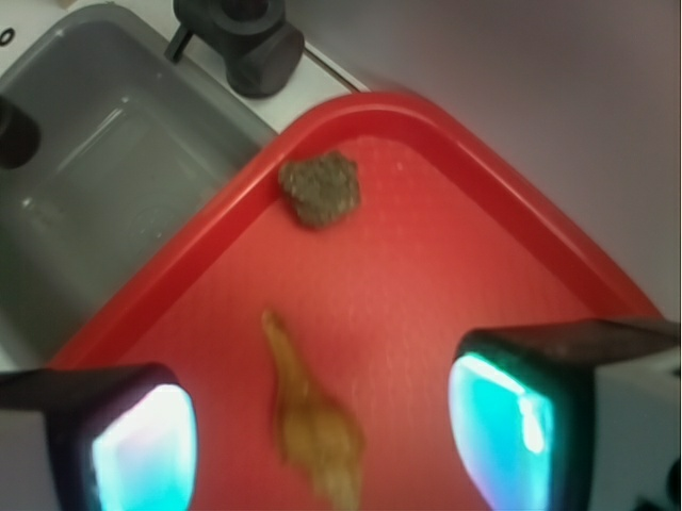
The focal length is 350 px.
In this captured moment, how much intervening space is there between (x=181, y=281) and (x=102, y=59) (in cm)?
16.5

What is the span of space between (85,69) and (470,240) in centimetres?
25.3

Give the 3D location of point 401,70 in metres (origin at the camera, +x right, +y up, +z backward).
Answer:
(0.039, 0.096, -0.174)

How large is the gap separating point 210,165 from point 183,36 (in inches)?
3.11

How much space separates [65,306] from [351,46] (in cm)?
22.7

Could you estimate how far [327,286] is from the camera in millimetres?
165

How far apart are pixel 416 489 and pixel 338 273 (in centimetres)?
10.2

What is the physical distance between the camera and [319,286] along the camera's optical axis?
0.165 metres

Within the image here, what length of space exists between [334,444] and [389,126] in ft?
0.482

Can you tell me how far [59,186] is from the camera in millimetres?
228

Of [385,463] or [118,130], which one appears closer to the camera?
[385,463]

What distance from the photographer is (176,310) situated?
0.160 metres

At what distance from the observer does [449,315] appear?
0.539 ft

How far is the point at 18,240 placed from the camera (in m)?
0.214

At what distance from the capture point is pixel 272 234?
0.168 m

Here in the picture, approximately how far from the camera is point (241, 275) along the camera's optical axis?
164mm

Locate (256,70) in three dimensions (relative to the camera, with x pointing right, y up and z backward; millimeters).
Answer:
(-32, 91, -165)

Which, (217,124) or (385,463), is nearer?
(385,463)

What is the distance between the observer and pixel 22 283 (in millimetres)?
201

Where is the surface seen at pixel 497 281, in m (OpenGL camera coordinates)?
(0.084, -0.010, -0.168)
